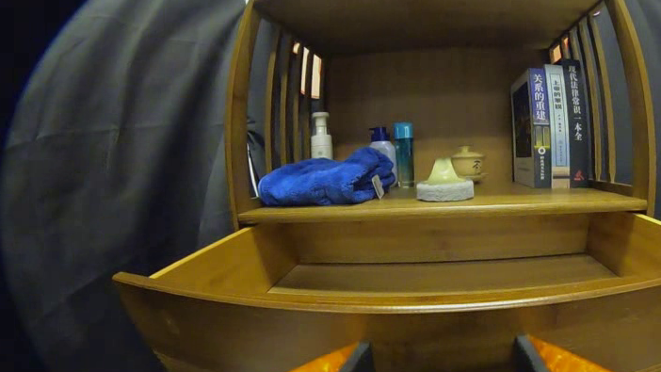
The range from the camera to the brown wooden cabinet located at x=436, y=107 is 67.9 centimeters.
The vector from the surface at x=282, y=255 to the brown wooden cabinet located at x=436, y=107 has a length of 50.3 centimeters.
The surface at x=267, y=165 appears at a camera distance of 52.9 centimeters.
